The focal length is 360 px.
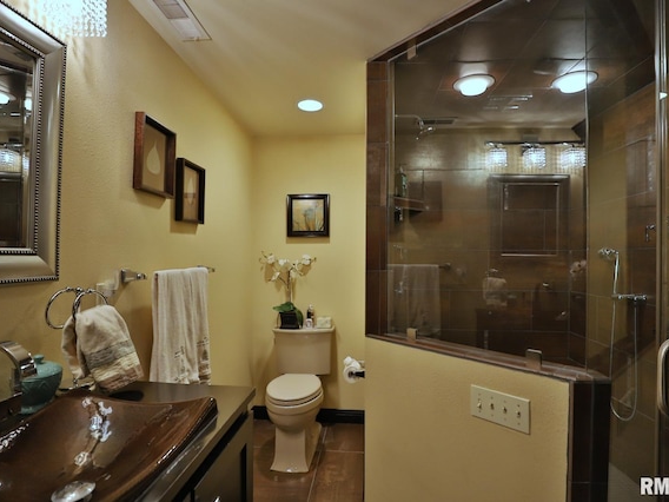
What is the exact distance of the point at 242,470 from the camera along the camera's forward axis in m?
1.09

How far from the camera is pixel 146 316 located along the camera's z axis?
157 centimetres

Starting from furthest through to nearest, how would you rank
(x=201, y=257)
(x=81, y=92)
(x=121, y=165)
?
(x=201, y=257)
(x=121, y=165)
(x=81, y=92)

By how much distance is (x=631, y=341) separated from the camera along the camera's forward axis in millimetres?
1273

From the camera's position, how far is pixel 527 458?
1.26m

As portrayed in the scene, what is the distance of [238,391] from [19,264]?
0.69m

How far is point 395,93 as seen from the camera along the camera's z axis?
185cm

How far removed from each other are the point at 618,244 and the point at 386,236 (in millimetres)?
934

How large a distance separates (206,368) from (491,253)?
1.53 meters

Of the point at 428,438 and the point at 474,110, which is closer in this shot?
the point at 428,438

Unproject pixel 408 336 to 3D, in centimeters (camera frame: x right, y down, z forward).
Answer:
(35, 41, 171)

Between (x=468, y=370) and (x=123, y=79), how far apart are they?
5.74 ft

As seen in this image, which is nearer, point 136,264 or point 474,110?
point 136,264

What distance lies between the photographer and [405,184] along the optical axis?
73.7 inches

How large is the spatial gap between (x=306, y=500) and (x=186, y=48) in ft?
7.99

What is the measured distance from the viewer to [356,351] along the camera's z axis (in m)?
2.86

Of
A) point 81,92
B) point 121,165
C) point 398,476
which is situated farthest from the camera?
point 398,476

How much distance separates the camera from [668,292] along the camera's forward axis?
1.25 metres

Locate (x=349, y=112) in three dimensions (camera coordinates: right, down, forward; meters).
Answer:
(0.10, -0.95, 2.46)

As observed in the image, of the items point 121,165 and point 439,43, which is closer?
point 121,165

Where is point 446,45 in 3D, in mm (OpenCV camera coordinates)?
(523, -956, 1667)

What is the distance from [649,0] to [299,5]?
4.11 ft

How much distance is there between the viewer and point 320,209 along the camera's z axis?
2.89 m
